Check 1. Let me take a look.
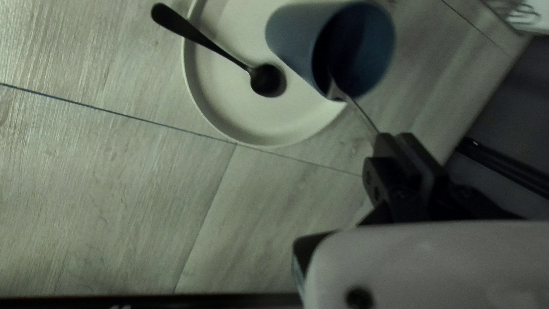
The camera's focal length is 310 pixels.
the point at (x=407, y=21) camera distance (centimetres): 45
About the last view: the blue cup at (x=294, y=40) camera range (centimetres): 29
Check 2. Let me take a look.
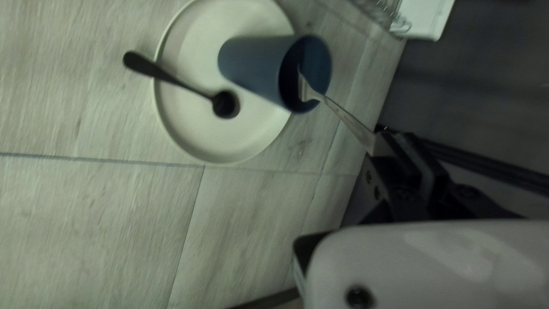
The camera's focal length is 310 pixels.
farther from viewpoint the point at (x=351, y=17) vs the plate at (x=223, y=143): point at (x=351, y=17)
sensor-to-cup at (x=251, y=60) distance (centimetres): 37
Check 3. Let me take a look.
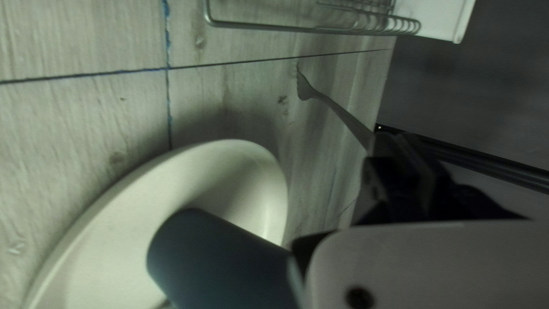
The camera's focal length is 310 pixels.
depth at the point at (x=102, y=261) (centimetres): 19
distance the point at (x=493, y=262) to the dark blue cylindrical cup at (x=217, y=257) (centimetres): 15
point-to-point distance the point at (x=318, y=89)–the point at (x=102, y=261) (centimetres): 27
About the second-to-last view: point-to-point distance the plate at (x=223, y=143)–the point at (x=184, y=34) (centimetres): 17
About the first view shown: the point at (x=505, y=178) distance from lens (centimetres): 62
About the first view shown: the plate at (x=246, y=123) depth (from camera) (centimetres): 43
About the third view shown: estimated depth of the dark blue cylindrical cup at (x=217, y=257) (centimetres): 19
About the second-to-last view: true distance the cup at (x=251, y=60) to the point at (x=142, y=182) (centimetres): 22
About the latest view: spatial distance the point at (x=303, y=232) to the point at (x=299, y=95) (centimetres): 24
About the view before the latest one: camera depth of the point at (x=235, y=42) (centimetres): 42
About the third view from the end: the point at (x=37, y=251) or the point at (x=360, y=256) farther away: point at (x=37, y=251)
